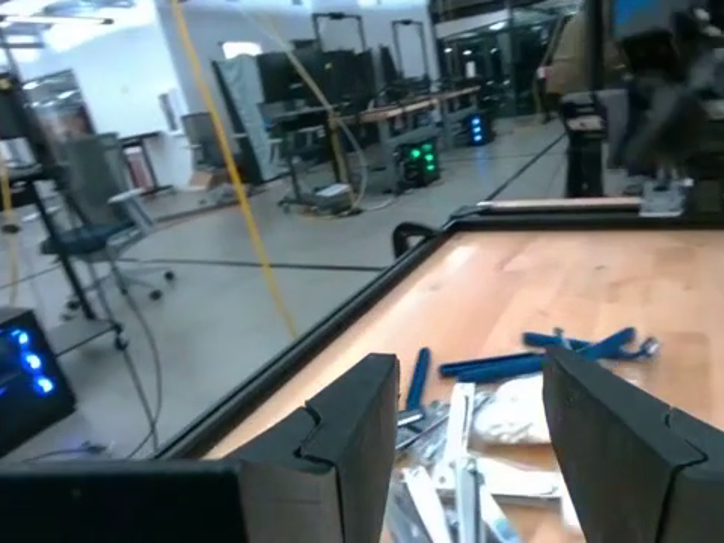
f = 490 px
left or right to line up w/ the dark blue thin-handled stick at pixel (417,385)?
left
Approach-axis distance from fingertips to the dark blue thin-handled stick at pixel (417,385), please. I need it in cm. Number only.
25.5
Please report the up or down distance, in the wrist camera image, between the gripper's pointing line and the dark blue thin-handled stick at pixel (417,385). I need it in cm. Number only. Count down as positive.
16.8
